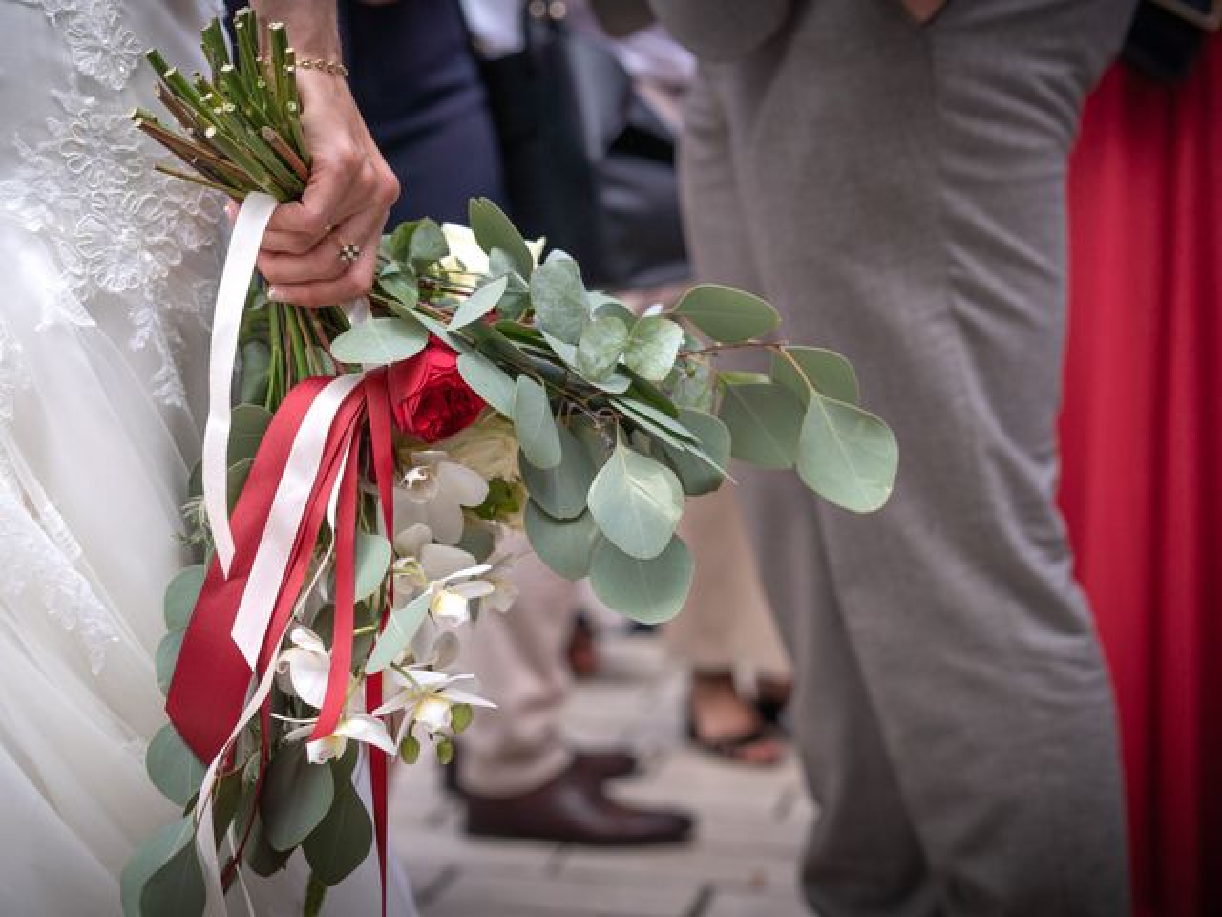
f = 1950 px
Query: What width must the gripper clear to close on the round green leaf seen at 846,455? (in feet) Leave out the unit.
Result: 0.2
Query: Which object is longer along its longest side, the white orchid flower seen at 428,698 or the brown leather shoe seen at 573,816?
Result: brown leather shoe
Query: please estimate depth for the round green leaf seen at 846,455
(in feet) Leave out the unit.
Result: 4.2
Query: What is the depth value of the white satin ribbon seen at 224,367? (in feet) Leave out the unit.
Result: 4.1
Query: How wide should I open the fingers to get around the brown leather shoe seen at 573,816? (in feet) Leave out the unit.
Result: 0.3
Query: I want the one farther from the camera, the brown leather shoe seen at 573,816 or the white orchid flower seen at 428,698.
Result: brown leather shoe
